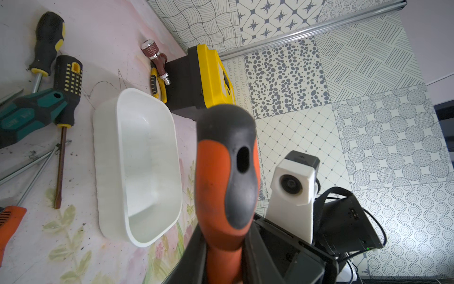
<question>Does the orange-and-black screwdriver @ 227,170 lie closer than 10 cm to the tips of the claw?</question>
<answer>Yep.</answer>
